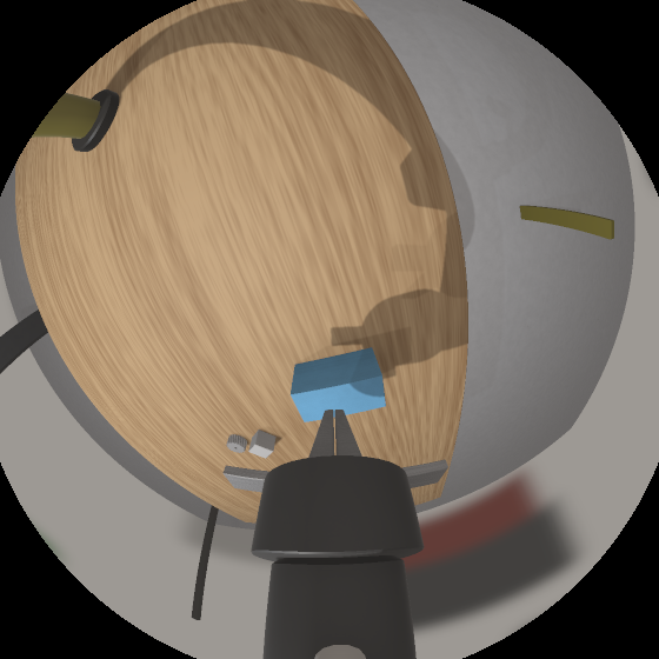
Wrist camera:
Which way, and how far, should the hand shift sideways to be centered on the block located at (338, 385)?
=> Right: 0.5 centimeters
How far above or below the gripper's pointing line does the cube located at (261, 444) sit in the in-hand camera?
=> Down: 14.9 centimeters
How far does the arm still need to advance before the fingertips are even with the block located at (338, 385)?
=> ~4.6 centimeters
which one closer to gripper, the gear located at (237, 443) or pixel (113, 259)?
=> The gear located at (237, 443)
